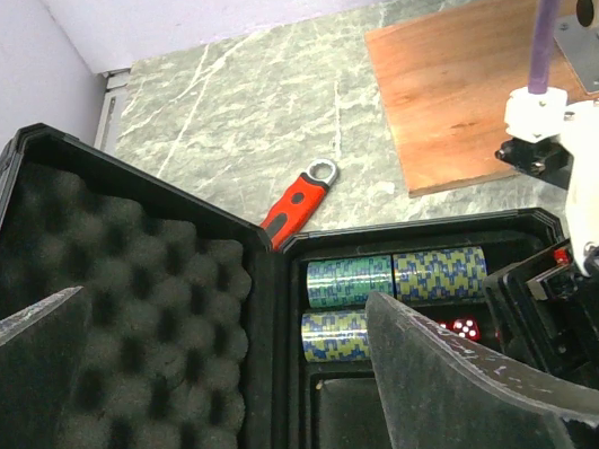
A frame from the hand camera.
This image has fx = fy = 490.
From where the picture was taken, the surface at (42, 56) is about 58 cm away.
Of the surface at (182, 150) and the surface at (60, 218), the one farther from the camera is the surface at (182, 150).
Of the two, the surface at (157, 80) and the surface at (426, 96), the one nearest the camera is the surface at (426, 96).
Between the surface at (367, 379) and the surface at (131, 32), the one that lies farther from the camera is the surface at (131, 32).
